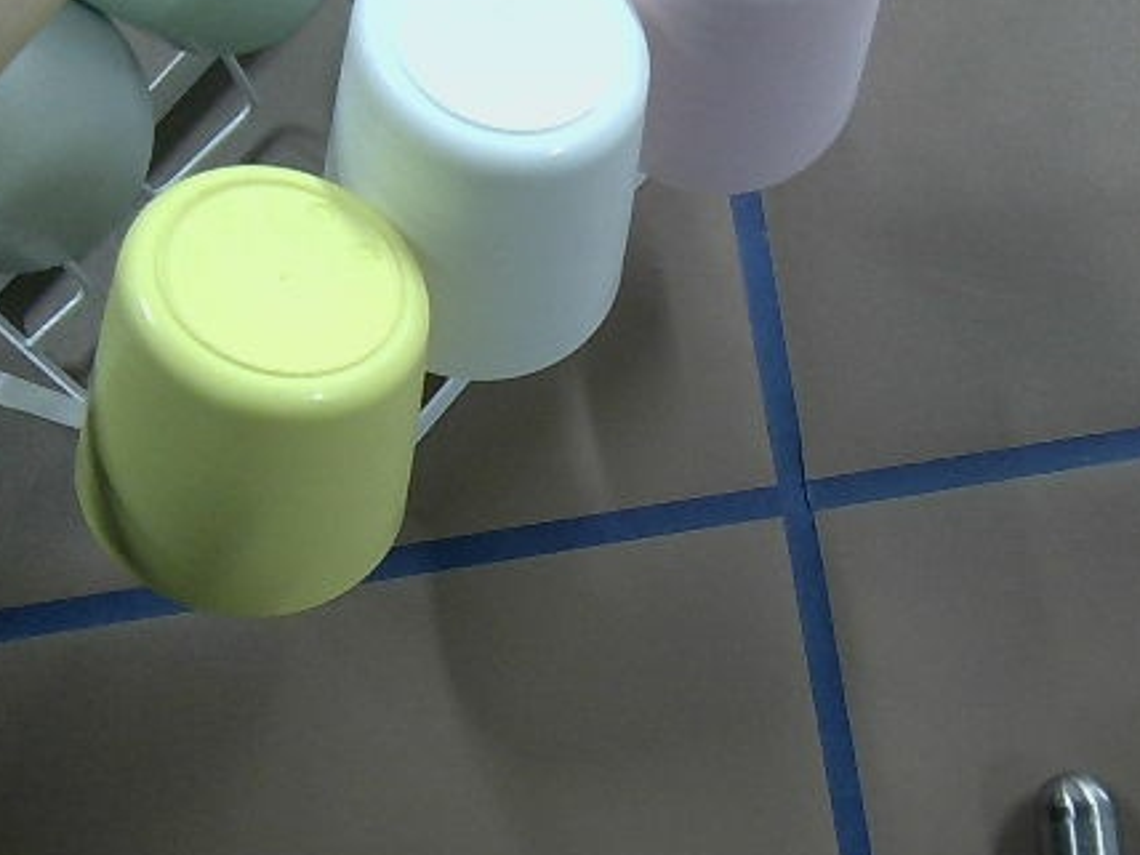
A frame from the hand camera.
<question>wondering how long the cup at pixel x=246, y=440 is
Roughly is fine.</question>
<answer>4 in</answer>
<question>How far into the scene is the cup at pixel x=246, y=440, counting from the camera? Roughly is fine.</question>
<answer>9 in</answer>
